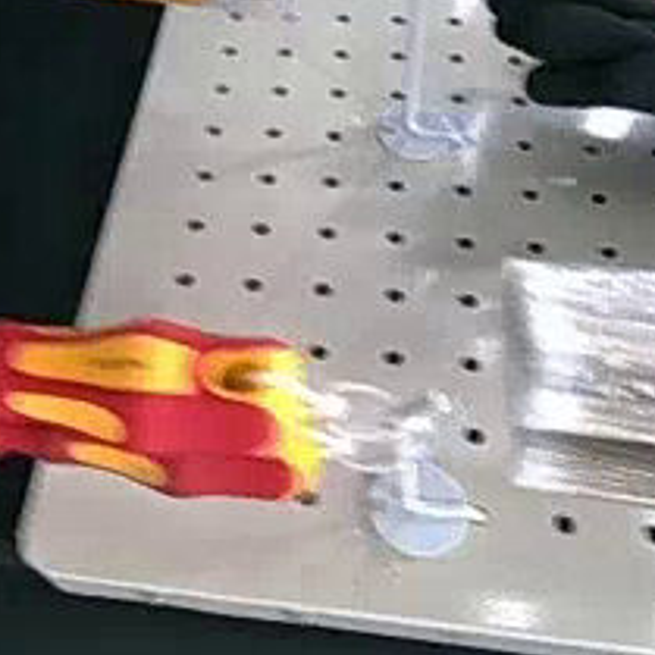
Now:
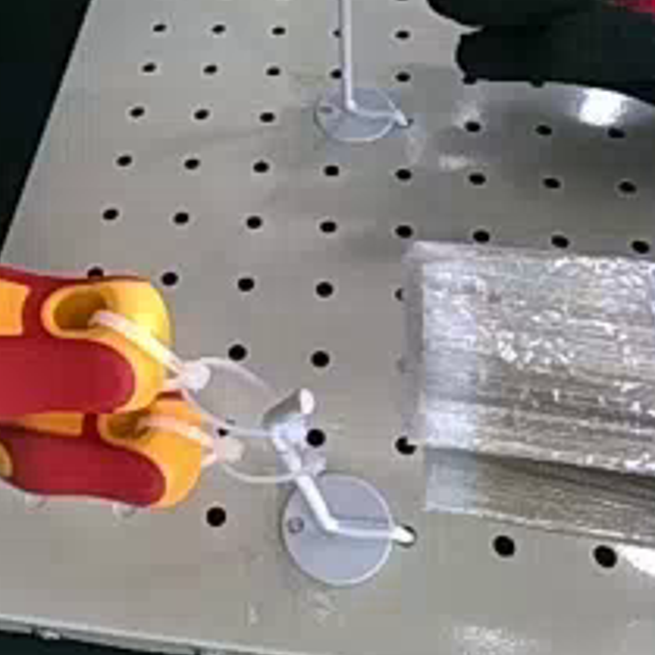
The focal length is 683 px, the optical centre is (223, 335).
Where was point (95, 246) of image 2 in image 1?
[184, 254]
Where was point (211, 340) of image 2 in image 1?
[296, 340]
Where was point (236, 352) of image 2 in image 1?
[318, 353]
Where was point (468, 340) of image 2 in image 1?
[570, 344]
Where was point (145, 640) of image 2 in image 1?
[249, 605]
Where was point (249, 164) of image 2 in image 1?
[320, 179]
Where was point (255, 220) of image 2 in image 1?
[329, 232]
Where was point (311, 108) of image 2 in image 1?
[374, 127]
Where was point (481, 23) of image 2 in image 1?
[549, 55]
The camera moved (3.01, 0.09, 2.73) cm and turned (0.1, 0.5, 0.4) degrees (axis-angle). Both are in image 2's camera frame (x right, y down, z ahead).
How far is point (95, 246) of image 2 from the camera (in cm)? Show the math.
In image 1: (184, 254)
Lens distortion: small
Without the rotation = (184, 254) rotated by (-0.1, -0.5, -0.4) degrees = (177, 255)
Disparity in x = 177 - 95 = 82 px
Pixels from centre = 177 - 223 = -46 px
Depth = (focal length * move right - pixels from centre * move ahead) / disparity = (683 * 3.01 - (-46) * 2.73) / 82 = (2055.83 - (-125.58)) / 82 = 2181.41 / 82 = 26.6 cm
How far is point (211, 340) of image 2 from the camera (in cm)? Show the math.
In image 1: (296, 340)
Lens distortion: small
Without the rotation = (296, 340) rotated by (-0.1, -0.5, -0.4) degrees = (290, 341)
Disparity in x = 290 - 211 = 79 px
Pixels from centre = 290 - 223 = 67 px
Depth = (focal length * move right - pixels from centre * move ahead) / disparity = (683 * 3.01 - 67 * 2.73) / 79 = (2055.83 - 182.91) / 79 = 1872.92 / 79 = 23.7 cm
